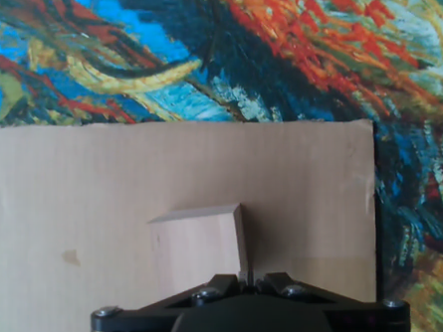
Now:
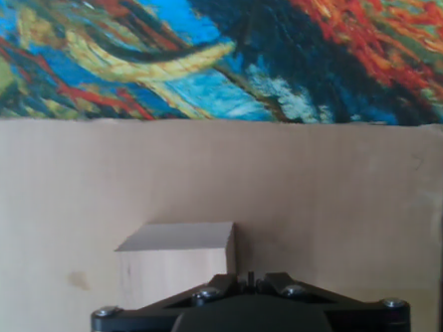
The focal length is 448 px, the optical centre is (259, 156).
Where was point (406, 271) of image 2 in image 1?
[348, 243]
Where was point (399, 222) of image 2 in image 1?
[340, 201]
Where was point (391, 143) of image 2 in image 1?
[330, 136]
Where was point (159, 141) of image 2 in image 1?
[142, 141]
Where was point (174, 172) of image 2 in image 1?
[154, 166]
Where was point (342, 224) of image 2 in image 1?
[294, 204]
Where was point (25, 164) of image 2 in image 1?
[32, 163]
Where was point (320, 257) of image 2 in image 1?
[276, 234]
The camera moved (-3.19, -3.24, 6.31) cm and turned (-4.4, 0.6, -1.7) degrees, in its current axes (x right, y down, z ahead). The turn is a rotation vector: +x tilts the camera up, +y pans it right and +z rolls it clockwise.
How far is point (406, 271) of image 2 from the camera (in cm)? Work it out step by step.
In image 1: (348, 243)
Lens distortion: small
Corrected for the turn = (348, 243) rotated by (4.4, -0.6, 1.7) degrees = (340, 210)
Disparity in x = 340 - 406 = -66 px
Pixels from centre = 340 - 259 = 81 px
Depth = (focal length · move right - pixels from centre · move ahead) / disparity = (448 · (-3.19) - 81 · 6.31) / (-66) = (-1429.12 - 511.11) / (-66) = -1940.23 / (-66) = 29.4 cm
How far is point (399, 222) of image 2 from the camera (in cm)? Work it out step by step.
In image 1: (340, 201)
Lens distortion: small
Corrected for the turn = (340, 201) rotated by (4.4, -0.6, 1.7) degrees = (334, 169)
Disparity in x = 334 - 399 = -65 px
Pixels from centre = 334 - 259 = 75 px
Depth = (focal length · move right - pixels from centre · move ahead) / disparity = (448 · (-3.19) - 75 · 6.31) / (-65) = (-1429.12 - 473.25) / (-65) = -1902.37 / (-65) = 29.3 cm
